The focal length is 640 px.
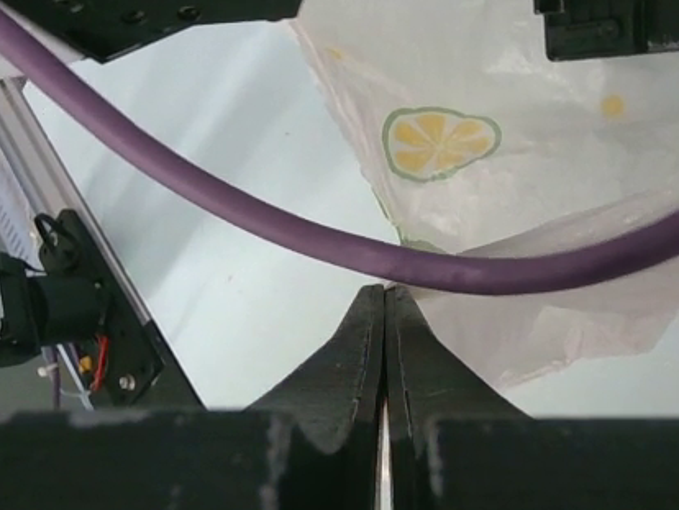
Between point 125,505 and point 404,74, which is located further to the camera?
point 404,74

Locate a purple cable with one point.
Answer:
(351, 245)

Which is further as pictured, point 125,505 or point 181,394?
point 181,394

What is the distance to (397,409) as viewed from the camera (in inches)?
3.20

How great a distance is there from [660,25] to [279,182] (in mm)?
307

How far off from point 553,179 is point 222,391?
0.313 metres

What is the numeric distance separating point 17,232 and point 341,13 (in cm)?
47.4

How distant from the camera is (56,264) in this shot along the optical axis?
25.20 inches

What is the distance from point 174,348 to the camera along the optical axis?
56.2cm

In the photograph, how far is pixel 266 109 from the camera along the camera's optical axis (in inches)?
19.33

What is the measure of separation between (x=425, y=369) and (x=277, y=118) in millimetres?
412

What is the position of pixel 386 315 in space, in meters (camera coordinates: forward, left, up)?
(0.122, -0.009, -0.011)

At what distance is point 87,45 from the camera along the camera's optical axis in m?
0.174

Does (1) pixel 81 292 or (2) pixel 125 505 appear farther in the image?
(1) pixel 81 292

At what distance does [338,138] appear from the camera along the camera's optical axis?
0.450m

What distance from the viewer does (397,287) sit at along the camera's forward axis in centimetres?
13.9

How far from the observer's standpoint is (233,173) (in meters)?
0.514

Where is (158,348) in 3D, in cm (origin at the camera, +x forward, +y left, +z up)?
(57.0, 15.5, -8.0)
